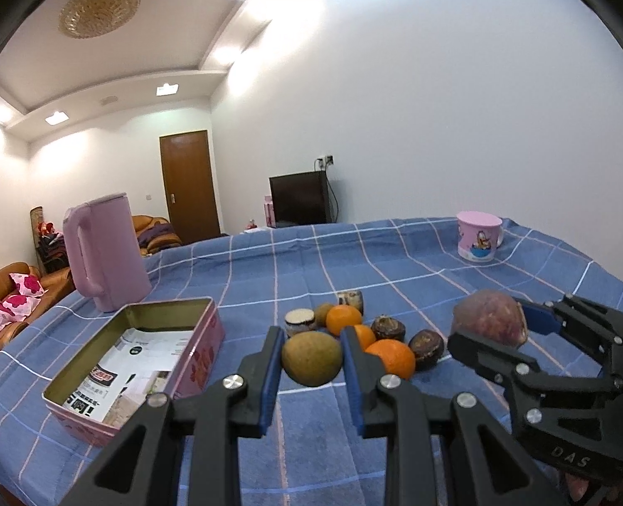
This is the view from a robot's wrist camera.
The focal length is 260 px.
- Which of these two is further from the camera: the open tin at column 131, row 360, the desk at column 402, row 251?
- the desk
- I need to know which of the small brown fruit at column 312, row 359 and the spot at pixel column 414, row 87 is farther from the camera.
- the spot at pixel column 414, row 87
- Distance to the pink mug at column 479, row 234 exceeds distance to the pink kettle at column 107, row 251 by how much? I need it in metres.
- 0.057 metres
- What's the distance from my viewpoint to the spot at pixel column 497, row 361? I need it in metres.
- 0.090 metres
- Need depth of the spot at pixel column 417, row 316 from the camera. I need it in metres.
- 0.284 metres
- the depth at the spot at pixel column 351, row 202? I need it in metres.
- 1.738 metres
- In terms of distance from the camera, by what margin does the spot at pixel column 321, row 62 exceed the spot at pixel column 338, row 463? I need it in metres.
- 1.418 metres
